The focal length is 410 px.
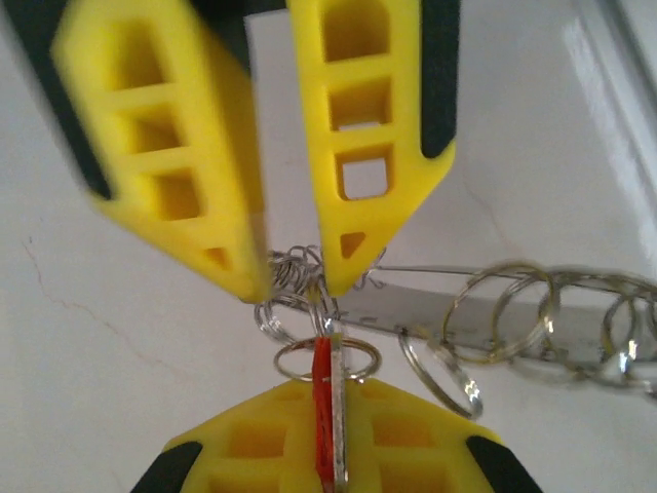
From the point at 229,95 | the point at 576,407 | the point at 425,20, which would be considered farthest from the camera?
the point at 576,407

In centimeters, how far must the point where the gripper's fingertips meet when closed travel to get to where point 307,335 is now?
18.6

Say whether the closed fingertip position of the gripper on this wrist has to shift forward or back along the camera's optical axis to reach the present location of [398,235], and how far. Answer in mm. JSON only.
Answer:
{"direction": "forward", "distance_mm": 163}

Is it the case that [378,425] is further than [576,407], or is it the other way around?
[576,407]

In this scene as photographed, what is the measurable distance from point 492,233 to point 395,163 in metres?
0.188

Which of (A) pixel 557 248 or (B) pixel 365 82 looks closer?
(B) pixel 365 82

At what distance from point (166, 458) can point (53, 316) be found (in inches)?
15.26

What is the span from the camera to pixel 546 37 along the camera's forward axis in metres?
0.231

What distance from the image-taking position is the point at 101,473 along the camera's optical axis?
0.339 m

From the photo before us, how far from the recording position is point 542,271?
219 millimetres

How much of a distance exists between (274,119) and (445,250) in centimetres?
15.2

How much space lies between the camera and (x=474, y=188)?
242 millimetres

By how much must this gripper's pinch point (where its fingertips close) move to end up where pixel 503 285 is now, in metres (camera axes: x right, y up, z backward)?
(0.101, 0.012, -0.142)

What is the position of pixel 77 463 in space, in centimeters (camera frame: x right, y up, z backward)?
(-22.0, -19.1, -35.0)

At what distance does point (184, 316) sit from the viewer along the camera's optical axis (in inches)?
12.38

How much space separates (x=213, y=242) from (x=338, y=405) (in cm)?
3.8

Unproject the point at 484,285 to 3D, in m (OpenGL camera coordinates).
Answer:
(0.092, -0.023, -0.238)

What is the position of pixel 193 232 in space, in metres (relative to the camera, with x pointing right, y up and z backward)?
(-0.026, 0.003, -0.078)

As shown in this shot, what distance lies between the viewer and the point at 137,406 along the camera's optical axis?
328mm

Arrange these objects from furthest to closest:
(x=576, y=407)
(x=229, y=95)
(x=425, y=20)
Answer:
(x=576, y=407) → (x=229, y=95) → (x=425, y=20)

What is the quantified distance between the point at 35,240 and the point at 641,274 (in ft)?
1.572

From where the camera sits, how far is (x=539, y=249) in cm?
22.8

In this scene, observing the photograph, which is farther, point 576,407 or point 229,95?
point 576,407

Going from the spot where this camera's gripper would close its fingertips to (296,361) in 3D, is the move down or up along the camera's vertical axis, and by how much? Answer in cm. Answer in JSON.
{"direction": "down", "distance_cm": 4.5}

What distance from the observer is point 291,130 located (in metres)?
0.288

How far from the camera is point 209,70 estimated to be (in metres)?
0.072

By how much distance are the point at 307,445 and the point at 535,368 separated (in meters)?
0.206
